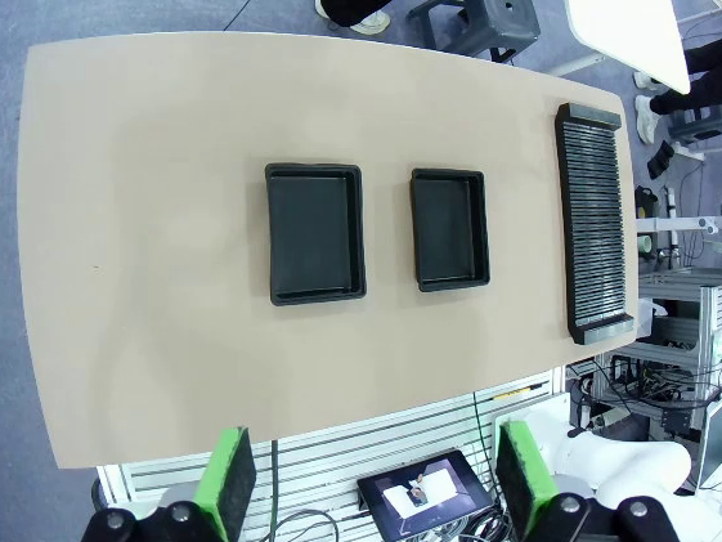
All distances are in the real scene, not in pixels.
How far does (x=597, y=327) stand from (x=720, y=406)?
118.2 cm

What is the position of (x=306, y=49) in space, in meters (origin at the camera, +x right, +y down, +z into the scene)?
(-0.083, -0.335, 0.644)

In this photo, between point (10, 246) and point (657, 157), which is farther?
point (657, 157)

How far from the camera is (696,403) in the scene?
1.467 m

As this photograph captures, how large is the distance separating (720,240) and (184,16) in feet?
12.660

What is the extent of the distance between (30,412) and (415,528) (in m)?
1.239

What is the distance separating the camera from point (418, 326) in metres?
0.733

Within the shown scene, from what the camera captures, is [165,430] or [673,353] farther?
[673,353]

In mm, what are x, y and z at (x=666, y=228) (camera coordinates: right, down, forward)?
(1295, -195, 1672)

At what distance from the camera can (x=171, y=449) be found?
58.2cm

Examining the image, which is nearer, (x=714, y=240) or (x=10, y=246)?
(x=10, y=246)

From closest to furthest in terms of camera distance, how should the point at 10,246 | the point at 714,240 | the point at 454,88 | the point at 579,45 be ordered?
the point at 454,88 < the point at 10,246 < the point at 579,45 < the point at 714,240

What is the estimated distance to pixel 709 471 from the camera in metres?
1.436

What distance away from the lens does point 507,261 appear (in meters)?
0.802

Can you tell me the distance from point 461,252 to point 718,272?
77.72 inches

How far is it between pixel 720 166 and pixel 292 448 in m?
3.919

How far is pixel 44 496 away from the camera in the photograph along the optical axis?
3.854 ft

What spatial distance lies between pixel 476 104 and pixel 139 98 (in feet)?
1.807

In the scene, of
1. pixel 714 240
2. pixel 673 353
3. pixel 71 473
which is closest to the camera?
pixel 71 473

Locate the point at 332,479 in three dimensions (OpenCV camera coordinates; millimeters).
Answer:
(-57, 400, 830)

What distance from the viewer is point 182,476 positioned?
715 mm

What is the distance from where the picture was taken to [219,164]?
602mm

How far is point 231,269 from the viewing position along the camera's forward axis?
614 mm
